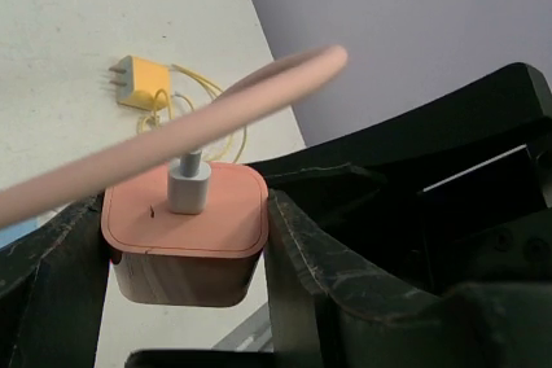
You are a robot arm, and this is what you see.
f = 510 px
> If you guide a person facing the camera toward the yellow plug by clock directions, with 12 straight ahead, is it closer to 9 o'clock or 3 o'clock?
3 o'clock
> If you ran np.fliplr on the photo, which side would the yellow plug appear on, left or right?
Right
